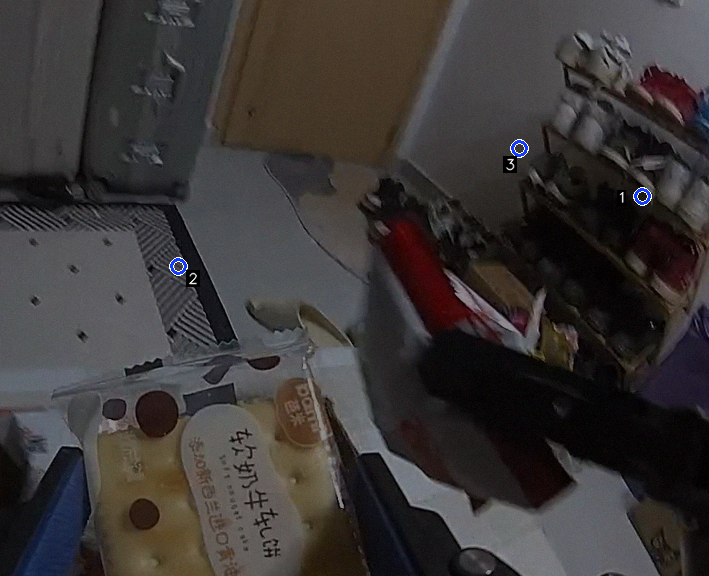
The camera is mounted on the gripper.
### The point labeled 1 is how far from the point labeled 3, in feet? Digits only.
2.9

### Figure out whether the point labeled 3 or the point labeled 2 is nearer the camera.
point labeled 2

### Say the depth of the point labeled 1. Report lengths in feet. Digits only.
5.7

